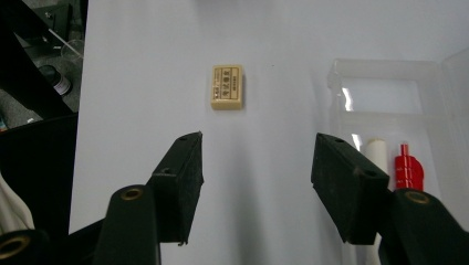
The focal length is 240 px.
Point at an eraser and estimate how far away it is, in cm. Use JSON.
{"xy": [227, 86], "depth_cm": 17.8}
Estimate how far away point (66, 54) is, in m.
0.948
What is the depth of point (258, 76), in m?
0.194
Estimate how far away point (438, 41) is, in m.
0.196
